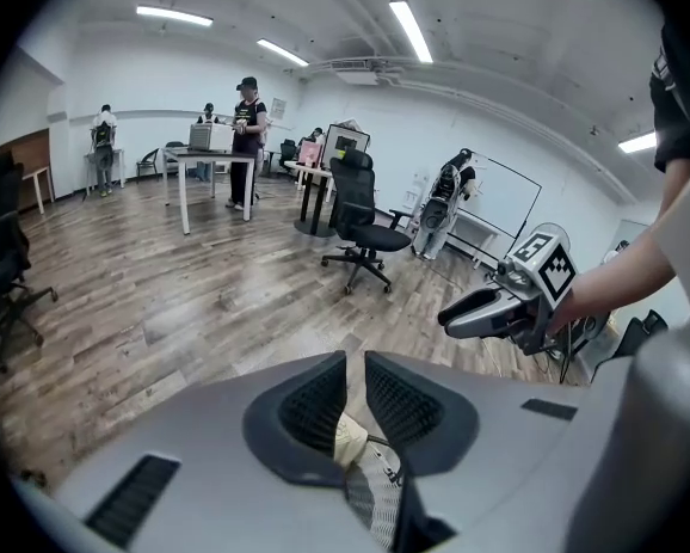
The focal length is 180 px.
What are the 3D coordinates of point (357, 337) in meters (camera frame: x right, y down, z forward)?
(0.074, 0.373, 1.068)

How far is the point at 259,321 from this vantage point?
96.9cm

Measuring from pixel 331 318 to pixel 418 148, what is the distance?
144.52 inches

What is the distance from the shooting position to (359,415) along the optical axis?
69.9cm

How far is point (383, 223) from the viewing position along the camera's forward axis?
3.340m

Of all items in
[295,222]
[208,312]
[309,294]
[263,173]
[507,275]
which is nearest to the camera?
[507,275]

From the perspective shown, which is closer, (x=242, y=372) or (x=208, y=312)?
(x=242, y=372)

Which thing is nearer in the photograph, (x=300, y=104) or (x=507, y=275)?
(x=507, y=275)

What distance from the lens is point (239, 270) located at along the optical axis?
49.33 inches

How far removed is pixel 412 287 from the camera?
1.718 metres

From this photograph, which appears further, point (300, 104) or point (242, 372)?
point (300, 104)

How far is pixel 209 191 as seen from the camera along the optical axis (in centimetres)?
246.3

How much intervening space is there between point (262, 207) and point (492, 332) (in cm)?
285.9

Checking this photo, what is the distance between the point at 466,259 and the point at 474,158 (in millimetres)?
1854

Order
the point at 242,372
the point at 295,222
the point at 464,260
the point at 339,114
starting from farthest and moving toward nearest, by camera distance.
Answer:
1. the point at 339,114
2. the point at 464,260
3. the point at 295,222
4. the point at 242,372

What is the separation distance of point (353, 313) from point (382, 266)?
2.508 feet

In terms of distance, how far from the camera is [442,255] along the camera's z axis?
9.257 ft

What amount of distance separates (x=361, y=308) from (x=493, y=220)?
2542 mm

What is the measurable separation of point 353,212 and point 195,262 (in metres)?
1.256

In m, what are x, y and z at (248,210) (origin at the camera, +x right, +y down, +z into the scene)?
(-1.115, -0.746, 1.877)

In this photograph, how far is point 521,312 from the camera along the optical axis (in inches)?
6.52

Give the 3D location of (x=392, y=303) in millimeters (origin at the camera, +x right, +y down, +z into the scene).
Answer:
(382, 226, 1425)

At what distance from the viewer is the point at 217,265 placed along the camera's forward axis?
4.000 feet
